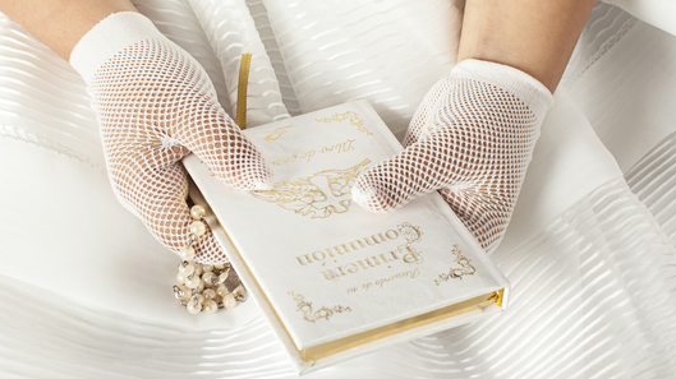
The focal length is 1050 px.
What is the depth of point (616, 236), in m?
0.478
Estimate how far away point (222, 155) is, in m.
0.465
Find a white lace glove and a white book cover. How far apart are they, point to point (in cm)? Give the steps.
White lace glove: at (161, 126), depth: about 48.8 cm
White book cover: at (344, 241), depth: about 44.8 cm
Offset across the image: about 9.6 cm
Depth offset = 48.8 - 44.8 = 4.0 cm
Distance = sqrt(offset across the image^2 + depth offset^2) = sqrt(9.6^2 + 4.0^2) = 10.4 cm
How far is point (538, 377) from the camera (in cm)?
46.5
